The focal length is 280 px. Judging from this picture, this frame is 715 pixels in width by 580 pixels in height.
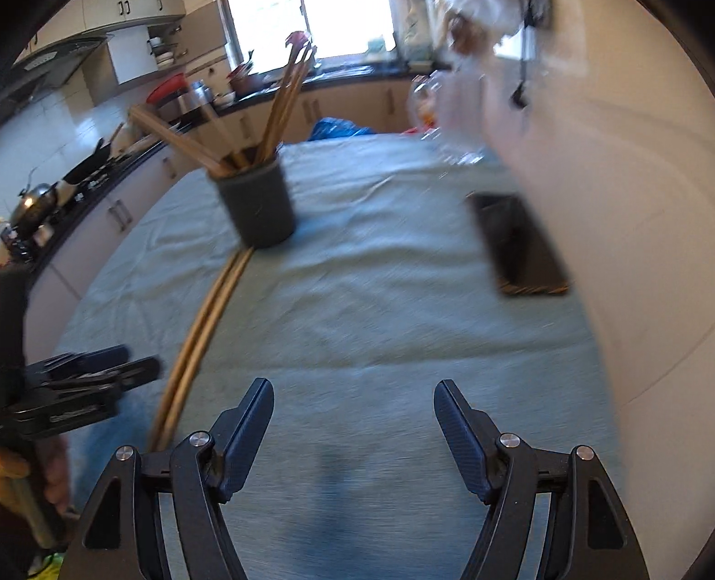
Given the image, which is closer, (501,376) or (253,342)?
(501,376)

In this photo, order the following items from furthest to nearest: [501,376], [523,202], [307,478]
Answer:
1. [523,202]
2. [501,376]
3. [307,478]

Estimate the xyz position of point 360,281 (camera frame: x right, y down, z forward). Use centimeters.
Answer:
(0.3, -0.8, 25.1)

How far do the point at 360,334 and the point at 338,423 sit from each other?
0.071 m

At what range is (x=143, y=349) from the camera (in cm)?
22.9

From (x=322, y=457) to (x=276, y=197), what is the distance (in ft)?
0.804

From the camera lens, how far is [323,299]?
243mm

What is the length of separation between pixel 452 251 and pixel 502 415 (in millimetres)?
162

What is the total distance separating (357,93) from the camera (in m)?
1.138

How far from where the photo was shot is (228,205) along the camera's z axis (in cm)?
26.1

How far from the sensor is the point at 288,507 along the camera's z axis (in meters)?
0.132

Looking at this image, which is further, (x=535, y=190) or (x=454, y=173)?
(x=535, y=190)

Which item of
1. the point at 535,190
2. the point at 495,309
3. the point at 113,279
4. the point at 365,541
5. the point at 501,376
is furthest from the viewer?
the point at 535,190

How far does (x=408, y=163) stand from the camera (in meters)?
0.407

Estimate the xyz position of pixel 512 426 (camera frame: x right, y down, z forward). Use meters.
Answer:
(0.104, 0.088, 0.149)

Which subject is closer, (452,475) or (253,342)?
(452,475)

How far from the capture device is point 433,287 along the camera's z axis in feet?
0.775

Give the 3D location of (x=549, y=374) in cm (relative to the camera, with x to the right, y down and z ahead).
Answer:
(14.4, 6.0, 16.7)

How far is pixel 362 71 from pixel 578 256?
140.1 cm

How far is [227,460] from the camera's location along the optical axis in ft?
0.209

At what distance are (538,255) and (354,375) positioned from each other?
0.689ft

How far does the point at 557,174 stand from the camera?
1.281 ft

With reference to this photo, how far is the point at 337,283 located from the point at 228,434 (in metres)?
0.187
